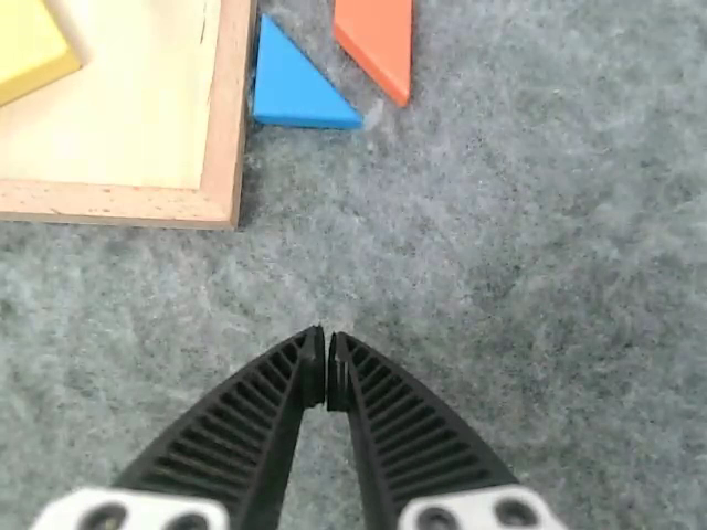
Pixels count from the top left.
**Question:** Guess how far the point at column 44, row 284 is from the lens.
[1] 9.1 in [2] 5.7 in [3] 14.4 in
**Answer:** 2

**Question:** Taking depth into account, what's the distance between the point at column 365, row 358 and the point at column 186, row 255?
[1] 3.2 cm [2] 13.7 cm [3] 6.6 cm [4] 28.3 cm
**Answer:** 3

